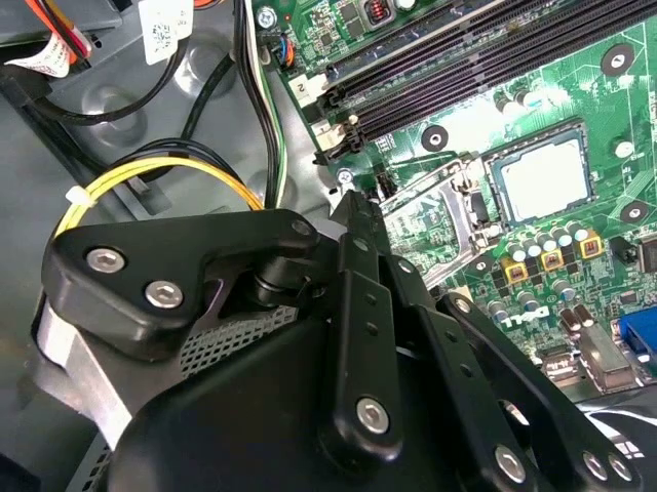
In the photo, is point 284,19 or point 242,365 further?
point 284,19

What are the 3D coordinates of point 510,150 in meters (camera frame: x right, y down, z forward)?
(0.082, -0.042, 0.180)

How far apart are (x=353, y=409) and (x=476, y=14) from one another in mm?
148

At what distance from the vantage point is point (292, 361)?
0.249 ft

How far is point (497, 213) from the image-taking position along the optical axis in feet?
0.65

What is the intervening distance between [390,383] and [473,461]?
1.8 centimetres

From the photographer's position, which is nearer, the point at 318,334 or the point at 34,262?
the point at 318,334

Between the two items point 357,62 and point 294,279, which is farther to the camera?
point 357,62

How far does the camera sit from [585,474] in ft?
0.25

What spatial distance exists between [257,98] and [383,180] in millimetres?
65

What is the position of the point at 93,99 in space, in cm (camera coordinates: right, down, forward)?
(-10.9, -6.7, 18.8)

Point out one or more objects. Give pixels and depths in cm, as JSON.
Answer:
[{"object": "cpu", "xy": [541, 176], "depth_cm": 18.1}]

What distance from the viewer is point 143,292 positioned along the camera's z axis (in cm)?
7.1

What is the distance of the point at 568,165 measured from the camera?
0.18 metres

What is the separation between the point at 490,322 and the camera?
121mm

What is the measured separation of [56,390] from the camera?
3.10 inches

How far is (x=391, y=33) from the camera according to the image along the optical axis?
154 millimetres

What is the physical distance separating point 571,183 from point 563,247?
1.55 inches
